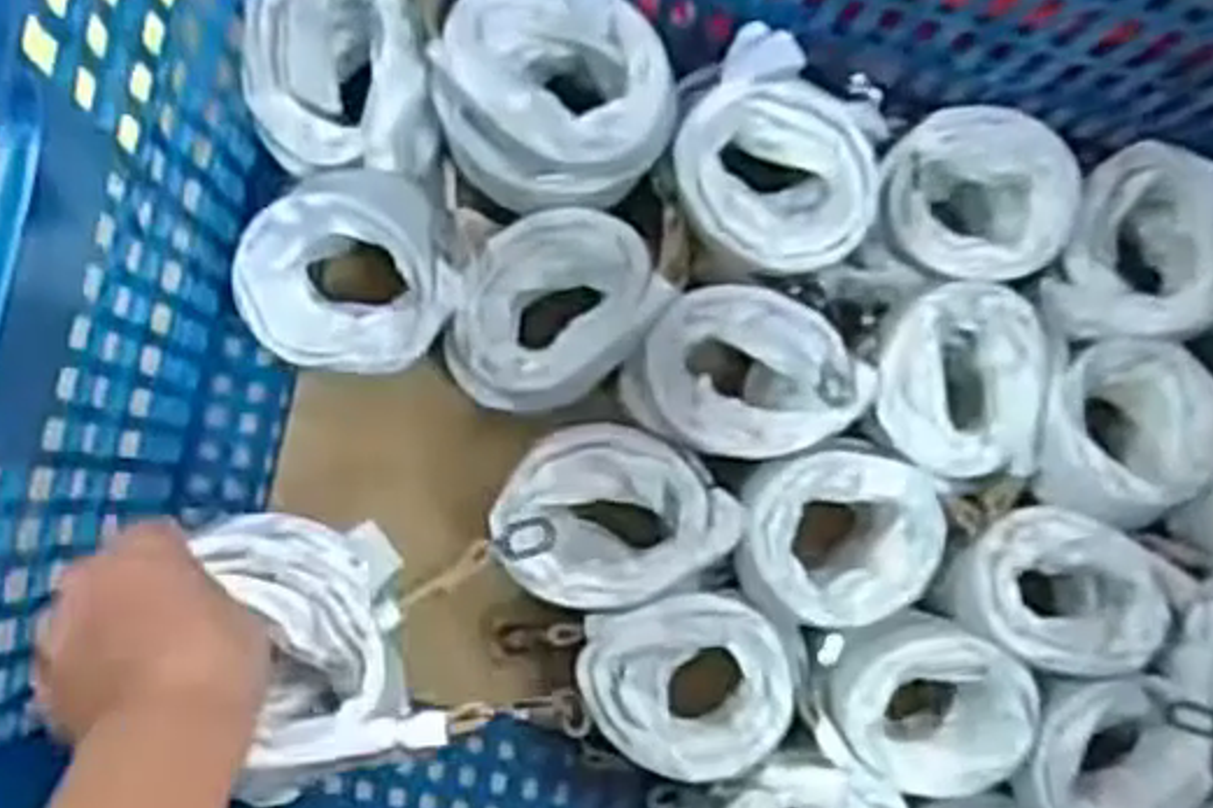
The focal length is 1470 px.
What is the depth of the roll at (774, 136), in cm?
71.8
